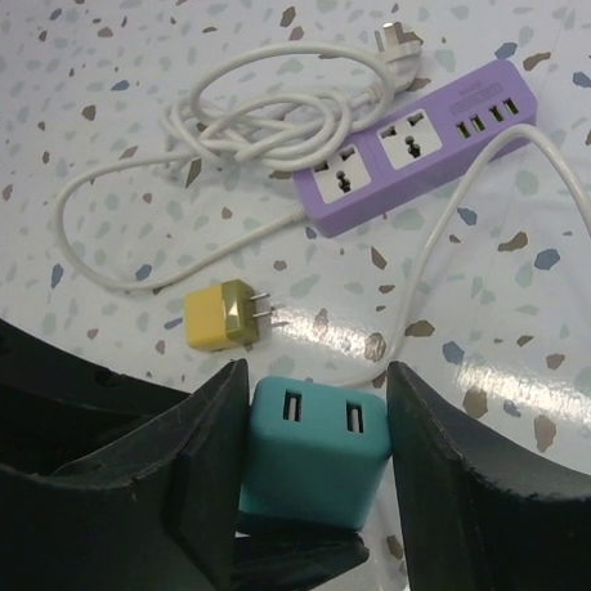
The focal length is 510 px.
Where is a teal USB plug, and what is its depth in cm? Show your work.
Location: (319, 440)
Edge pixels: (247, 452), (382, 470)
Span in pixels = sqrt((382 - 247)^2 + (470 - 452)^2) = 136 px
True span ≈ 3.6 cm
Distance from the camera = focal length * true span / span in pixels = 510 * 3.6 / 136 = 13.5 cm
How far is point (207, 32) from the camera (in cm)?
44.4
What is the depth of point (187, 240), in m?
0.40
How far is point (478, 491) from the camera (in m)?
0.06
